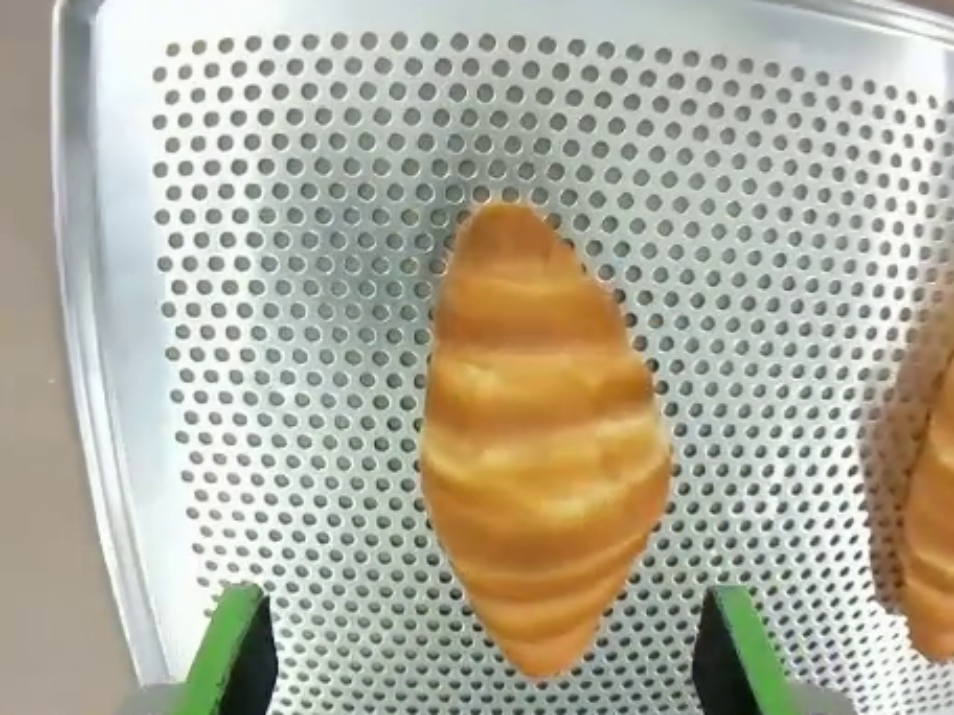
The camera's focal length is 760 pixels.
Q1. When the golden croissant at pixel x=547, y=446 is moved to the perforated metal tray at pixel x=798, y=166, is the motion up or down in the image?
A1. Up.

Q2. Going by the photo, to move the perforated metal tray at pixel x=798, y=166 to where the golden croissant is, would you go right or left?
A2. Left.

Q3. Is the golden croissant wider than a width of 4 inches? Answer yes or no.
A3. No.

